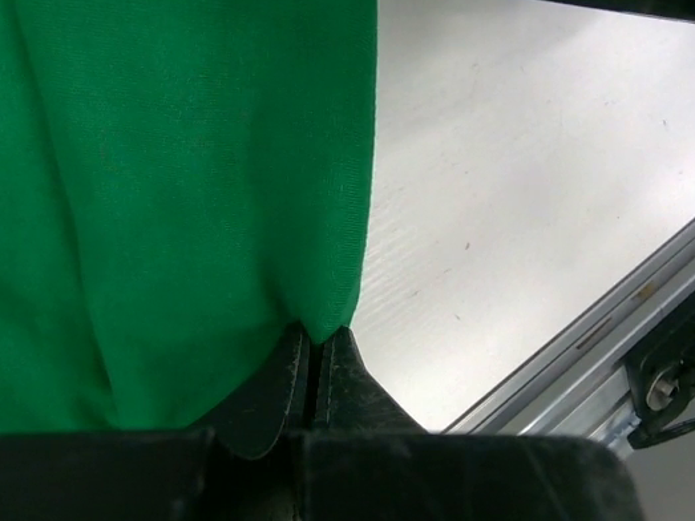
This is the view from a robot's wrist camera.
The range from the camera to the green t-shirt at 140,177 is 145 millimetres.
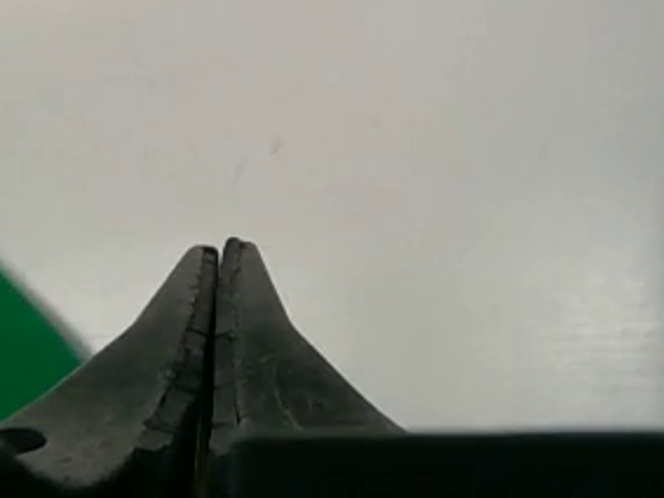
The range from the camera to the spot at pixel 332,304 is 378 millimetres.
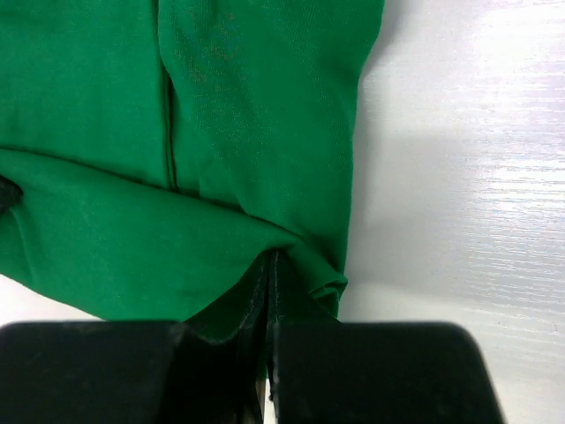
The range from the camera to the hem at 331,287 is 140 millimetres.
